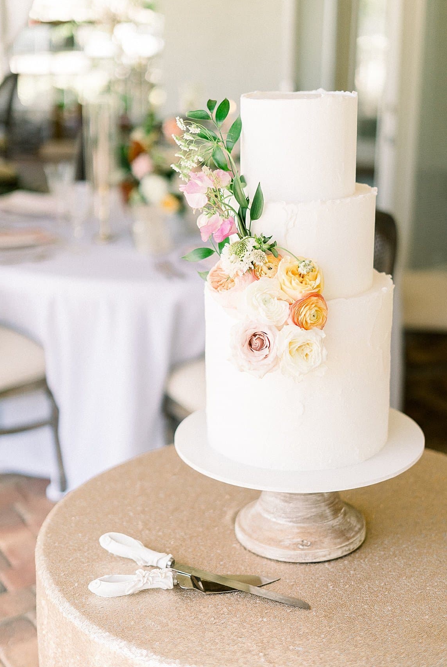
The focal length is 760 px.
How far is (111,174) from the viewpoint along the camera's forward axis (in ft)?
10.4

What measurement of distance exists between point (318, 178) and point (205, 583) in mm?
606

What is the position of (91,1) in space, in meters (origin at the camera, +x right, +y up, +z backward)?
(-1.25, 3.14, -7.19)

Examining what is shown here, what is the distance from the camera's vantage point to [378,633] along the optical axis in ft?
3.32

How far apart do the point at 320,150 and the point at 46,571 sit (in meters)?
0.74

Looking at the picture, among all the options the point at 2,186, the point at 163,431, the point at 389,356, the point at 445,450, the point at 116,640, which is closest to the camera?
the point at 116,640

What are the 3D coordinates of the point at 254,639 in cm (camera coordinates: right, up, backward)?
(4, -40, -100)

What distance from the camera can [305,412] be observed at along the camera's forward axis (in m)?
1.08

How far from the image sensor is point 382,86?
5555mm

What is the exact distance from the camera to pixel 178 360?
2.48 metres

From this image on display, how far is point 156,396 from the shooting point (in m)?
2.44

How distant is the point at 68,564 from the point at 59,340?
4.57 ft

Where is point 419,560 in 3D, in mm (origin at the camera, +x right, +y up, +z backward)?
(308, -356, -1188)

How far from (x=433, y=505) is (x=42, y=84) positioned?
329 inches

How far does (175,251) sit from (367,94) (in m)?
3.66

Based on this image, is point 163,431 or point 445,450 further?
point 445,450

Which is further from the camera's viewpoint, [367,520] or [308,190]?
[367,520]

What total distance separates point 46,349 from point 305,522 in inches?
60.4

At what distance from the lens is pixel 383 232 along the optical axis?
2.42 m

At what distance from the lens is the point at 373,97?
228 inches

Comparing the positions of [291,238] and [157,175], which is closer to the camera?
[291,238]

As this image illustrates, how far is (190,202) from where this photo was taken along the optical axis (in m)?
1.06

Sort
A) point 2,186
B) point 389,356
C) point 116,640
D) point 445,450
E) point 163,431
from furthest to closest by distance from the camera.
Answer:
point 2,186 → point 445,450 → point 163,431 → point 389,356 → point 116,640
